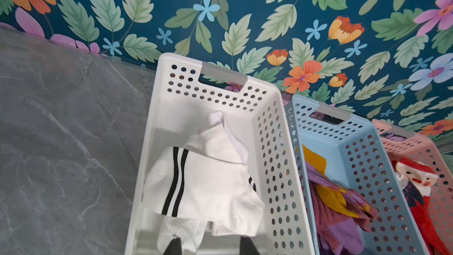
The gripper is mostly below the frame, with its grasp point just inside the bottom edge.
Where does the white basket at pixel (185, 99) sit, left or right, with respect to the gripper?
Left.

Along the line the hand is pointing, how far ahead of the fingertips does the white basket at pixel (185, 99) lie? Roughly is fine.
27 centimetres.

